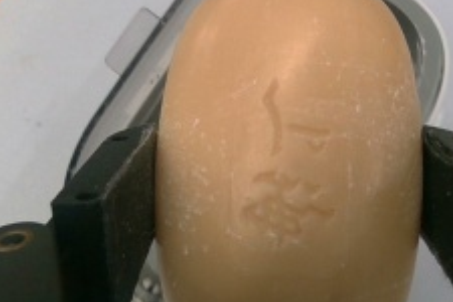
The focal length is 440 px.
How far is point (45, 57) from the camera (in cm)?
19.6
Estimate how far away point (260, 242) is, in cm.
8.3
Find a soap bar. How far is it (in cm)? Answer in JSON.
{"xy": [288, 141], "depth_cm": 8.4}
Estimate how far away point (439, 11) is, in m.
0.186
